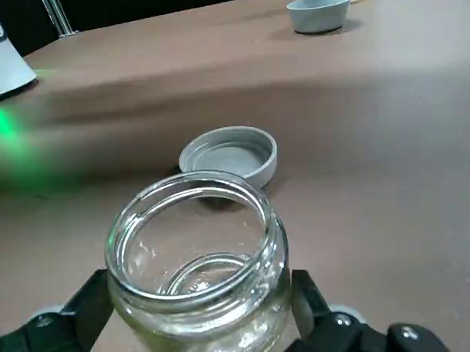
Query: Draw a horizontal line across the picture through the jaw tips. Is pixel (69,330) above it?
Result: No.
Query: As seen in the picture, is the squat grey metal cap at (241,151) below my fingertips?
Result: No.
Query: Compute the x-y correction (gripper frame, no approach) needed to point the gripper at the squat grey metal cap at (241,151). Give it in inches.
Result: right by 1.1, up by 2.1
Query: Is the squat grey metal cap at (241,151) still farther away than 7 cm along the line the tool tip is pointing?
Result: Yes.
